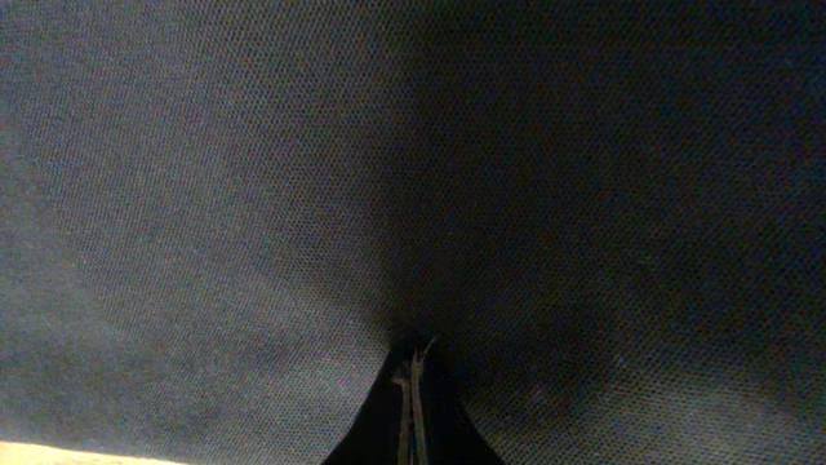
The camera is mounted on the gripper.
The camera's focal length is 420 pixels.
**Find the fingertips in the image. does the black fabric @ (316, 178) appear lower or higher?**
Higher.

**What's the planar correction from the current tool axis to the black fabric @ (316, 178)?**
Left: 18 mm, then up: 46 mm.

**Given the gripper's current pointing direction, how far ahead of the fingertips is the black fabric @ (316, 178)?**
9 mm.

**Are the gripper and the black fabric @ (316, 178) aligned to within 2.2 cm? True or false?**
False.

